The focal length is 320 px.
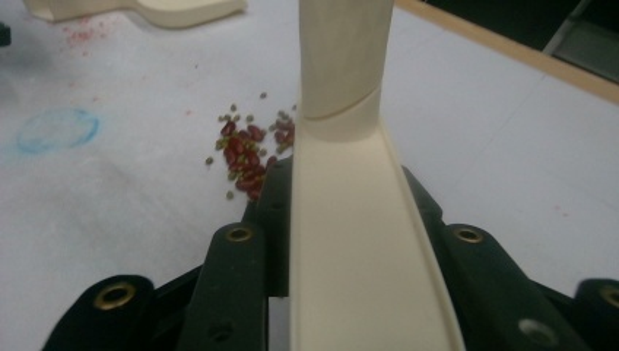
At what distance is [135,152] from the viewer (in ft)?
0.691

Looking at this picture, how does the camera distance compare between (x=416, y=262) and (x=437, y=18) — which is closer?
(x=416, y=262)

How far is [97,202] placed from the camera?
184 mm

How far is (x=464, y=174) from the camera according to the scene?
228mm

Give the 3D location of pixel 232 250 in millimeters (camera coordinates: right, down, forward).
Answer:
(-16, 16, 67)

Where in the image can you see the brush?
(343, 88)

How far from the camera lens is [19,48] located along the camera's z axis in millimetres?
272

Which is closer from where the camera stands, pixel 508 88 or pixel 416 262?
pixel 416 262

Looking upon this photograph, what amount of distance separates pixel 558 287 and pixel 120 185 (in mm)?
264

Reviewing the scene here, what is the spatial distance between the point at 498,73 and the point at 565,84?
71mm

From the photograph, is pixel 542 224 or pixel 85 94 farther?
pixel 85 94

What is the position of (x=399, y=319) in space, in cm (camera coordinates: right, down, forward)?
(1.8, 2.8, 6.2)

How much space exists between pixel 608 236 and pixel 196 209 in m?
0.263

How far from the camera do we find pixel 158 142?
0.717 ft

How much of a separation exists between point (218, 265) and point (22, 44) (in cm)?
34.2

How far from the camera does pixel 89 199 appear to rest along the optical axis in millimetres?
185

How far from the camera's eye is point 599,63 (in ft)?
4.157

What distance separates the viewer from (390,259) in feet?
0.233
